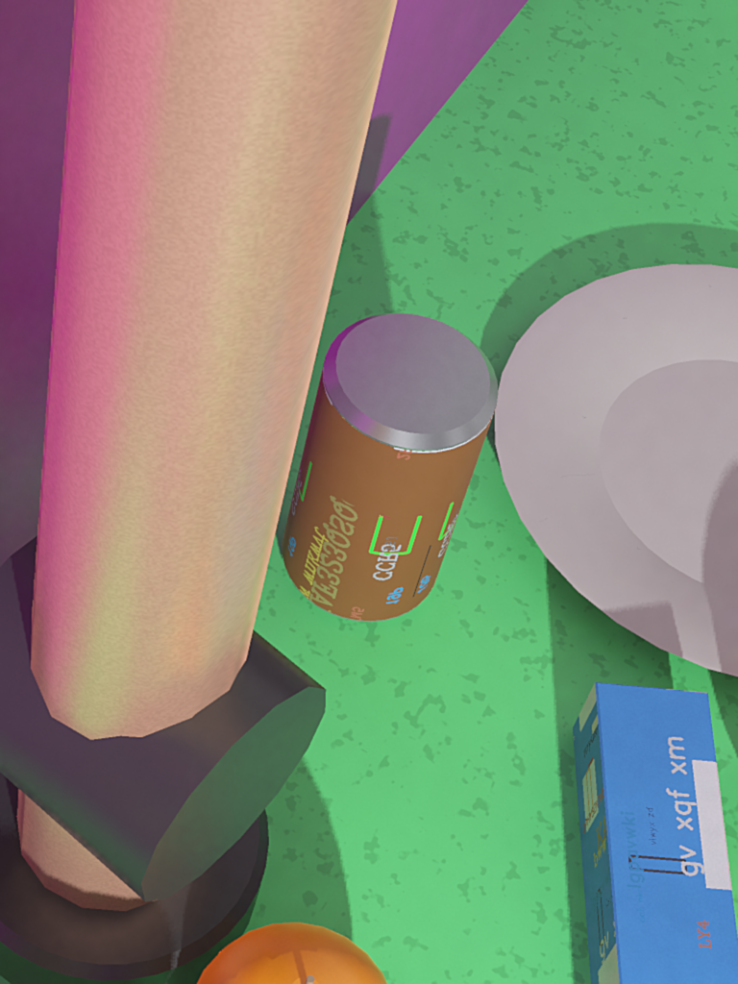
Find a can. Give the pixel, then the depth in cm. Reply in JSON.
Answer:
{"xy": [386, 464], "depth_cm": 72.8}

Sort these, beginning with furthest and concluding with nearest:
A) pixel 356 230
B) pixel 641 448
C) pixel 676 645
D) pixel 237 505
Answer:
pixel 356 230 → pixel 641 448 → pixel 676 645 → pixel 237 505

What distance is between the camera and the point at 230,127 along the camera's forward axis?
39.9cm

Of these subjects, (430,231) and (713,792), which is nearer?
(713,792)

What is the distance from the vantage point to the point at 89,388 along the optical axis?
476 millimetres

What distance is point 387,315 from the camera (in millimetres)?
751

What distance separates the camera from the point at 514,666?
813 millimetres

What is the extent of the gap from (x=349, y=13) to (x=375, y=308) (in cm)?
53.3

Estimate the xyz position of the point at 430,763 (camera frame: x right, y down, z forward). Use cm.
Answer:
(2.4, 10.6, 77.9)

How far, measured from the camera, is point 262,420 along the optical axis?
48.4 cm

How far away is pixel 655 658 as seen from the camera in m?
0.827

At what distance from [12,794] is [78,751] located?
0.117m

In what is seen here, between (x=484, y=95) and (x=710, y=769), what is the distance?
1.358 ft

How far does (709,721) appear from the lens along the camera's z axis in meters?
0.769

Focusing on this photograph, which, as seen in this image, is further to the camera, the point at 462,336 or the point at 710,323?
the point at 710,323

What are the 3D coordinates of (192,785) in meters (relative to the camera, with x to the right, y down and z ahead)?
(-0.051, 0.086, 0.582)

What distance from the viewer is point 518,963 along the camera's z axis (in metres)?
0.734

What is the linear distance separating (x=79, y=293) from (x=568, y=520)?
1.389 feet
